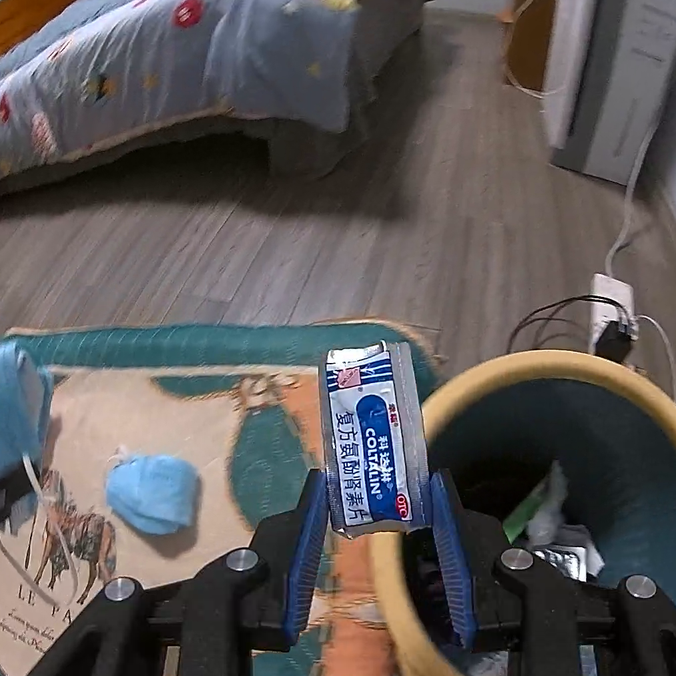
What's the actual width across the blue-and-white medicine sachet? (in cm) Reply in plain English.
About 2.9 centimeters, judging by the image.
how long is the thing, the blue-and-white medicine sachet
(in cm) Reply in plain English.
I'd put the blue-and-white medicine sachet at 5.5 centimeters.
checking depth order, the blue face mask at 149,491 or the rug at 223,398 nearer the camera? Reply in plain English.
The blue face mask is closest.
Measure the blue-and-white medicine sachet at 372,413 to the power strip at 605,286, straight line. (in cm) Reply in plain English.
Around 67.3 centimeters.
